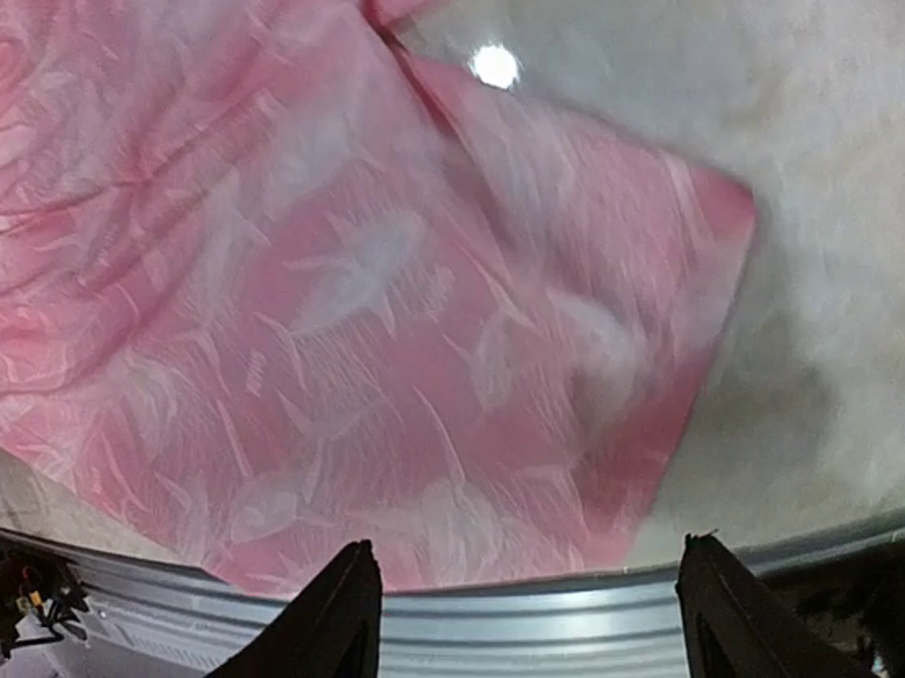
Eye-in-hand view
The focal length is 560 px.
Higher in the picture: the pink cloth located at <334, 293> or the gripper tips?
The pink cloth located at <334, 293>.
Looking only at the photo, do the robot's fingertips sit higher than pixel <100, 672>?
Yes.
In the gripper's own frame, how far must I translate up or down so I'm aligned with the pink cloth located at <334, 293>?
Down 0.8in.
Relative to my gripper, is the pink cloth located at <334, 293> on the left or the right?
left
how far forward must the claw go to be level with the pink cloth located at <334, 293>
Approximately 6.4in.
